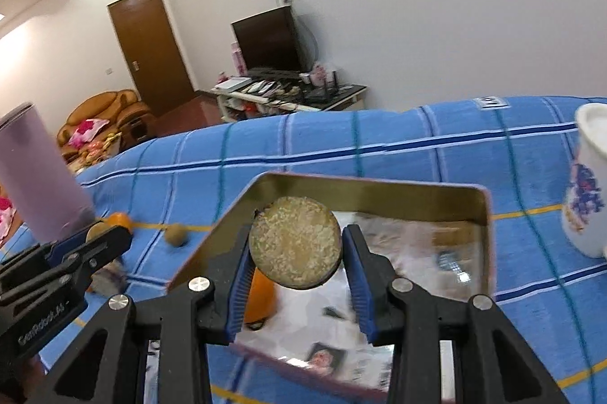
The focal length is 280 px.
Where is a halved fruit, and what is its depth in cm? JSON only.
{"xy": [295, 241], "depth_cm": 9.9}
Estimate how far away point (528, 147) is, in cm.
19.9
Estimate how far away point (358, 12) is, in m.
1.289
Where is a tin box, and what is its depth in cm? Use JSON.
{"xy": [481, 206], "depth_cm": 17.1}
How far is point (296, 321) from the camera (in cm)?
17.2
